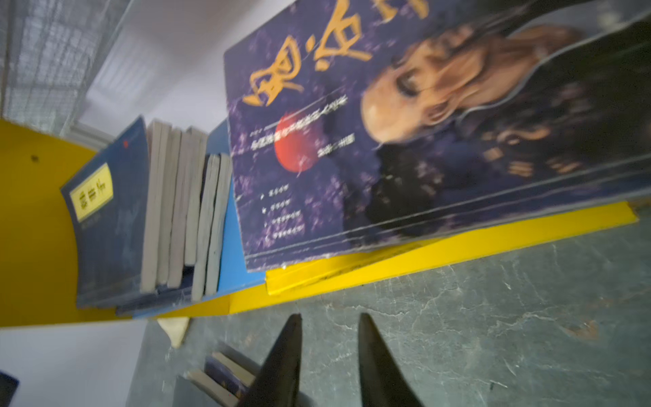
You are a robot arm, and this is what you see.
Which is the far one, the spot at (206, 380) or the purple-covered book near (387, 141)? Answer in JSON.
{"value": "spot at (206, 380)"}
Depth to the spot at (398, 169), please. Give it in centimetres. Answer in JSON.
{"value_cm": 10.1}
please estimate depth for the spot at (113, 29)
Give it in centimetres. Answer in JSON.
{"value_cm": 19.9}
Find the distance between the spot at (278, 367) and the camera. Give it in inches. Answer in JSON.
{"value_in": 2.5}
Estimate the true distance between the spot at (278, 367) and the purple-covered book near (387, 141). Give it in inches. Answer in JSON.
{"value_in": 3.6}
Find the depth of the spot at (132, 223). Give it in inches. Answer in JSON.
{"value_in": 7.3}
